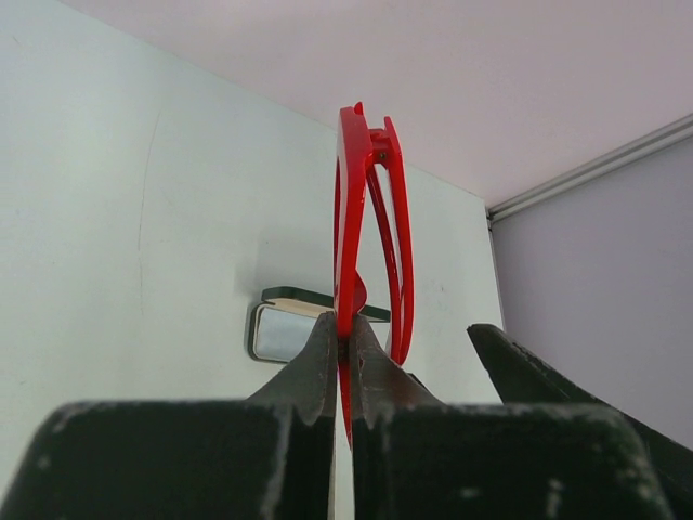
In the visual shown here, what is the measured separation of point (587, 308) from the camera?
0.744 meters

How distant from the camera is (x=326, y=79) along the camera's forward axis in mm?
554

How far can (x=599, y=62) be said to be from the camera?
1.766 feet

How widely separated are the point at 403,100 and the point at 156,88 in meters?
0.319

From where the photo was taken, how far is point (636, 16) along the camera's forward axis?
480 millimetres

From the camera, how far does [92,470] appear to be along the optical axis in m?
0.031

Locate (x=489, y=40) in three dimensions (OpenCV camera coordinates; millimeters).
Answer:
(168, -267, 504)

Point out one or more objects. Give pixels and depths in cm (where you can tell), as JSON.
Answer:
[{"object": "case", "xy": [284, 330], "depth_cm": 50.8}, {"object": "sunglasses", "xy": [349, 195]}]

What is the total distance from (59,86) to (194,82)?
5.73 inches

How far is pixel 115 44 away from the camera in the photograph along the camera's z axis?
1.550 ft

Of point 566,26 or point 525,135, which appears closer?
point 566,26

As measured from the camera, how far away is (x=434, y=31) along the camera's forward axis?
490 millimetres

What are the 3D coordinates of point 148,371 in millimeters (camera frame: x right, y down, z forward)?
(-198, 106, 414)

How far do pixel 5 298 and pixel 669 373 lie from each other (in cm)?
83.8

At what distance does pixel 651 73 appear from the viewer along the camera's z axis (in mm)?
558

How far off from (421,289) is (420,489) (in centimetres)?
67.8

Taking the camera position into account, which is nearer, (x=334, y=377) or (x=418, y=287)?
(x=334, y=377)

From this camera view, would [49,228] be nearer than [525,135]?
Yes
